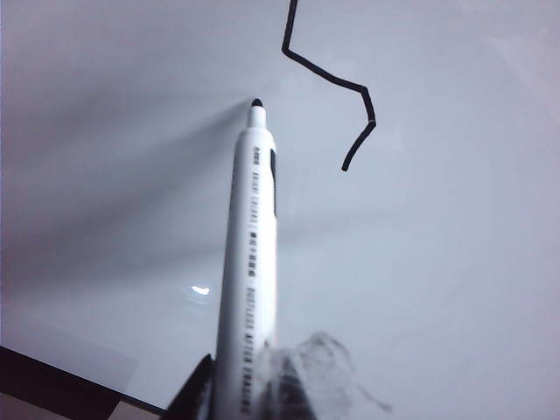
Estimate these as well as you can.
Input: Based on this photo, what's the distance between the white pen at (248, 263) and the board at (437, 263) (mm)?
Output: approx 133 mm
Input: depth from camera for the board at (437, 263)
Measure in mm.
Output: 205 mm, roughly.
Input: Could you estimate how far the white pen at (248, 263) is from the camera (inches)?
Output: That's 4.2 in.
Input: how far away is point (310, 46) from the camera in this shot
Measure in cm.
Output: It's about 15.2 cm away.
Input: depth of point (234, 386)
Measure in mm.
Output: 86 mm, roughly.
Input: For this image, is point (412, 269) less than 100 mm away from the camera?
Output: No
